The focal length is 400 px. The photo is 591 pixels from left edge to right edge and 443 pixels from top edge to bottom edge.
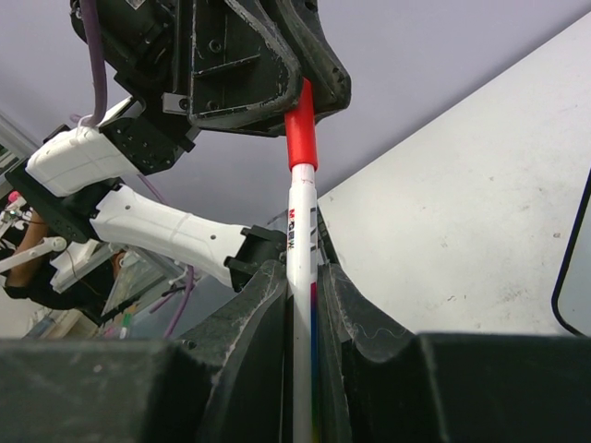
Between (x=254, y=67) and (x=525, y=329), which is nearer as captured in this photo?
(x=254, y=67)

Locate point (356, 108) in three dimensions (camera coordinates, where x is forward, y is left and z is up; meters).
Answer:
(0.718, -0.111, 0.204)

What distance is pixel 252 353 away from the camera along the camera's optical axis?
6.7 cm

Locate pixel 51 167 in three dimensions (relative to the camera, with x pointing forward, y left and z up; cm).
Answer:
(44.5, 26.7, 5.9)

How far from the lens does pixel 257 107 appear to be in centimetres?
17.6

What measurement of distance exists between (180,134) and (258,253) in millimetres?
194

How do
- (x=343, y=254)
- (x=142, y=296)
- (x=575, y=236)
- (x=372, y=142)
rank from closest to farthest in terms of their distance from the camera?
(x=575, y=236), (x=343, y=254), (x=372, y=142), (x=142, y=296)

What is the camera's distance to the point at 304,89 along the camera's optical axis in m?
0.162

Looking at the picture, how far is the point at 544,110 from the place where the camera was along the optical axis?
0.565 m

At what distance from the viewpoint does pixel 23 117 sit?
64.6 cm

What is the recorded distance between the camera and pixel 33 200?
0.475 m

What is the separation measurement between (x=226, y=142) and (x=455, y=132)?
1.303 ft

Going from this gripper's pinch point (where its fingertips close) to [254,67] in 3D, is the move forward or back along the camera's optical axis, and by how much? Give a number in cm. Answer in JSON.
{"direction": "forward", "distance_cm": 3.1}

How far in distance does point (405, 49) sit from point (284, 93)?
23.71 inches

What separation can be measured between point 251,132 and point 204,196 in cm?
57.4

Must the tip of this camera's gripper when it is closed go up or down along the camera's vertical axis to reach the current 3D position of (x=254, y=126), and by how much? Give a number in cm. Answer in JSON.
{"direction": "up", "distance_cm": 7.0}

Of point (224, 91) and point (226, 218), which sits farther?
point (226, 218)

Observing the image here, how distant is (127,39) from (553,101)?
0.572 m

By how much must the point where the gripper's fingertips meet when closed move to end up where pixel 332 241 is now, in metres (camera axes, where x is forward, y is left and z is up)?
(0.512, -0.060, -0.015)

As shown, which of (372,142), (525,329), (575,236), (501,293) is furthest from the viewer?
(372,142)

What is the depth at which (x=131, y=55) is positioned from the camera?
0.285 m

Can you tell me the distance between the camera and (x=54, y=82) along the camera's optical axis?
2.041ft

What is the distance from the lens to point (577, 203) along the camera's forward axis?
0.430 m

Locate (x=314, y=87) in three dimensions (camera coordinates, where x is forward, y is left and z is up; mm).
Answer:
(164, -8, 55)

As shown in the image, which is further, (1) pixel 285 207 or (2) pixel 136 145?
(1) pixel 285 207

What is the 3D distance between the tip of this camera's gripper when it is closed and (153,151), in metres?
0.244

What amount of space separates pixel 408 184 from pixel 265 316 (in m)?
0.589
